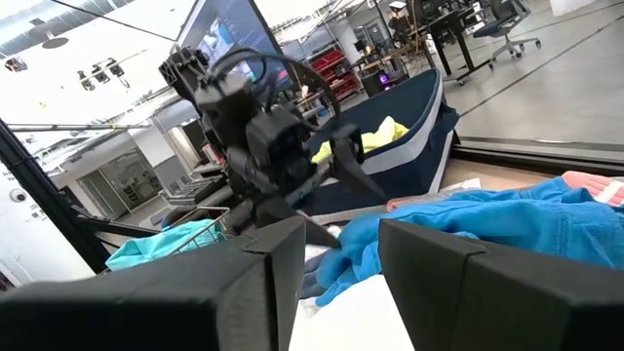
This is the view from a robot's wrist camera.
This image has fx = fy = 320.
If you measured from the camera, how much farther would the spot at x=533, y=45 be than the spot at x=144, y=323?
462.5 centimetres
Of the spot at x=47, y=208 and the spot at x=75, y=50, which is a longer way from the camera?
The spot at x=75, y=50
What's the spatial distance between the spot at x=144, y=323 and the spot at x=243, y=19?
115.6 centimetres
